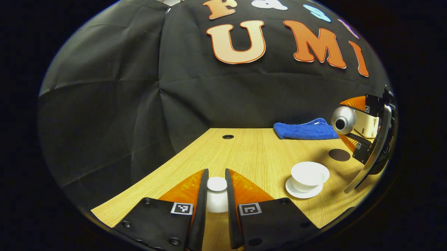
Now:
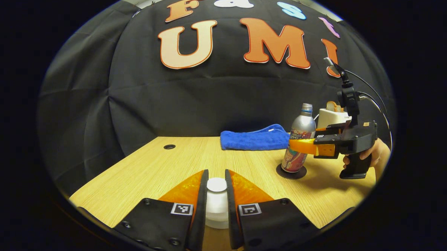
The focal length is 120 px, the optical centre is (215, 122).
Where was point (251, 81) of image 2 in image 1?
[301, 77]
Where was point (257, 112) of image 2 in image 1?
[306, 107]
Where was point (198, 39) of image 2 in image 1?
[250, 37]
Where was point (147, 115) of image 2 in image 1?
[203, 107]
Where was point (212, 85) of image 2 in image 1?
[268, 80]
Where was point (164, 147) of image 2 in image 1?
[223, 137]
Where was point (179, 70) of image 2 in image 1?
[235, 65]
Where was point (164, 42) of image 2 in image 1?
[214, 38]
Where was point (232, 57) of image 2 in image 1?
[284, 55]
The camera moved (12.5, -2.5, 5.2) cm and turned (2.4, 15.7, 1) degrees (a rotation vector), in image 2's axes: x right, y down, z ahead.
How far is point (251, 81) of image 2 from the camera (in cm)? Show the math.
Same point in image 1: (301, 77)
Lens distortion: too large to triangulate
Depth by eye ≈ 53.1 cm
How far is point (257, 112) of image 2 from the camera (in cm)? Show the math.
Same point in image 1: (306, 107)
Lens distortion: too large to triangulate
Depth by eye ≈ 58.3 cm
